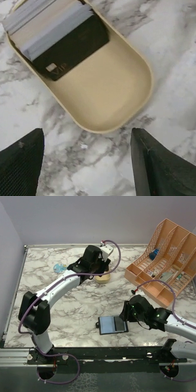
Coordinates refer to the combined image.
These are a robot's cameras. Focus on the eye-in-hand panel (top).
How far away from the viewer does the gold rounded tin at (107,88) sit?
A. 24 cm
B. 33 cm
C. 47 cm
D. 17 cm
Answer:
B.
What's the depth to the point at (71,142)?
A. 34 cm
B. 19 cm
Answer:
A.
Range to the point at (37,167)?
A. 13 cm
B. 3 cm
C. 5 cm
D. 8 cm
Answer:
A.
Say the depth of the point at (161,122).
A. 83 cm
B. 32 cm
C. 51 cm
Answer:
B.
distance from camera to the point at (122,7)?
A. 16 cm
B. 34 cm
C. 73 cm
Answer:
B.
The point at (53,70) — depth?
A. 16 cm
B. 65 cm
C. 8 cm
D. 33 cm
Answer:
D.
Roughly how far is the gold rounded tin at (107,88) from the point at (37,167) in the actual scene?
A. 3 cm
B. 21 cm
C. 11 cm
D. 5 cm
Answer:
B.
